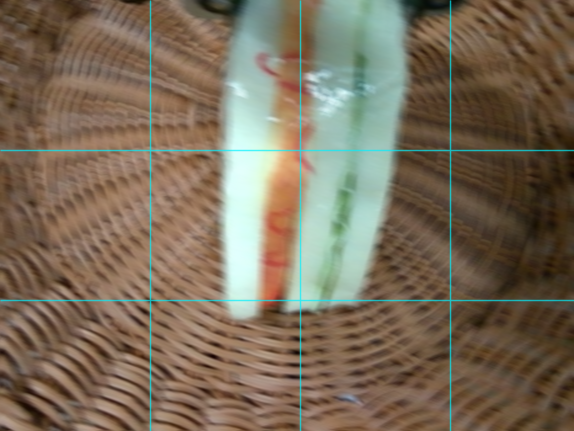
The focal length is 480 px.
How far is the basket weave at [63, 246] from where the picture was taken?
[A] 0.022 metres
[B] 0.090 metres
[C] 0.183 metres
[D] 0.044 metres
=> [C]
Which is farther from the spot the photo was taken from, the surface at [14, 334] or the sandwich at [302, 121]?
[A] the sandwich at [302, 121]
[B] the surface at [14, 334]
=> [B]
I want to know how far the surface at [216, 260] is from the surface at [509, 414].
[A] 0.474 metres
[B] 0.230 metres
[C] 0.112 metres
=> [C]
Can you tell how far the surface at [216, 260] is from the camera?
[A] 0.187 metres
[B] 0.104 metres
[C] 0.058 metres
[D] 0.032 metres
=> [A]
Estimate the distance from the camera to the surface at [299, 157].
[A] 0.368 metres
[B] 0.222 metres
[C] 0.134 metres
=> [C]
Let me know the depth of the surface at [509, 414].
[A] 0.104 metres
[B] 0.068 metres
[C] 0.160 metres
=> [C]
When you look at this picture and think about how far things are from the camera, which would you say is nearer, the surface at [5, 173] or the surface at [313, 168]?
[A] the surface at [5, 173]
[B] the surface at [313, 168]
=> [B]
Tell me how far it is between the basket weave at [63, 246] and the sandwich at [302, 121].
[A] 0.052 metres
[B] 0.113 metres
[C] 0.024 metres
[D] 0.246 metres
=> [B]
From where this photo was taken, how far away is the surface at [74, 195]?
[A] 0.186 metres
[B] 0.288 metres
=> [A]
